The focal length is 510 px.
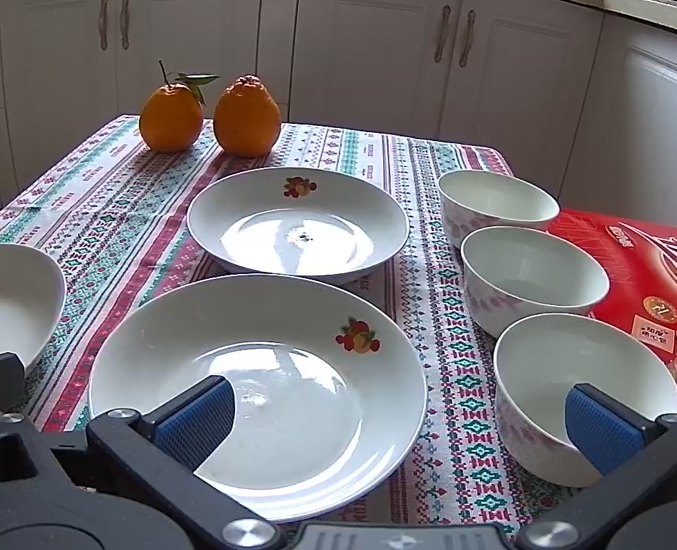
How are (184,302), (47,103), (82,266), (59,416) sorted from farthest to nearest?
(47,103), (82,266), (184,302), (59,416)

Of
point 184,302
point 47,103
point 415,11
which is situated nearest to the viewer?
point 184,302

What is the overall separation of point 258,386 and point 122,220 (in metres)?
0.249

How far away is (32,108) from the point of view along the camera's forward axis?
46.81 inches

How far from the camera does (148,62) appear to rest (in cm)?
114.5

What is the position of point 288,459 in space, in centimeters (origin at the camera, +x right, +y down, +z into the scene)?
(-2.8, 9.5, 25.4)

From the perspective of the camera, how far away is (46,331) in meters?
0.296

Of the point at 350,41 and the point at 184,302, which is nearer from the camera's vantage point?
the point at 184,302

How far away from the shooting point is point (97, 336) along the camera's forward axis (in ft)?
1.061

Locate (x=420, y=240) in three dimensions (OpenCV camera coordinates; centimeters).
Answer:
(7.4, -3.1, 46.5)

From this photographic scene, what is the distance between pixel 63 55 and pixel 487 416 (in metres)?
1.329

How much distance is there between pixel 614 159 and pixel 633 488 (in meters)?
1.190

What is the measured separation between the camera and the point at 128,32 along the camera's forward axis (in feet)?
3.607

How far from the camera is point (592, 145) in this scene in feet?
3.806

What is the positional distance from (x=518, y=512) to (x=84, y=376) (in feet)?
0.868

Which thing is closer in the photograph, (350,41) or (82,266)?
(82,266)

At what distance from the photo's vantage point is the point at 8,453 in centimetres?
7.5

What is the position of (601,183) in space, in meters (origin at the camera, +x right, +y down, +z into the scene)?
(0.630, -0.222, 1.115)

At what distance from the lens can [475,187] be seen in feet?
1.570

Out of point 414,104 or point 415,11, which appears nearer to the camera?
point 415,11

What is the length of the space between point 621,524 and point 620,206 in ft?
3.773

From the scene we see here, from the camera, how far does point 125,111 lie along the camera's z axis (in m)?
1.214

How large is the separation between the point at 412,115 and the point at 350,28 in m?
0.271
